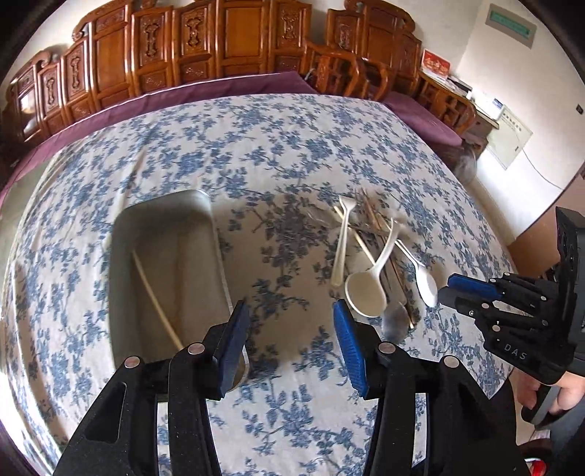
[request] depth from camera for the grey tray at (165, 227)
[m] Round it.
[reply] Close to 0.25m.
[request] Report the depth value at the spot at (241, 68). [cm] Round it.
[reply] Maybe 85cm.
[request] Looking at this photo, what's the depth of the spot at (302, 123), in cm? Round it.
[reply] Somewhere near 43cm.
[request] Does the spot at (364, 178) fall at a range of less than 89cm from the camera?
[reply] yes
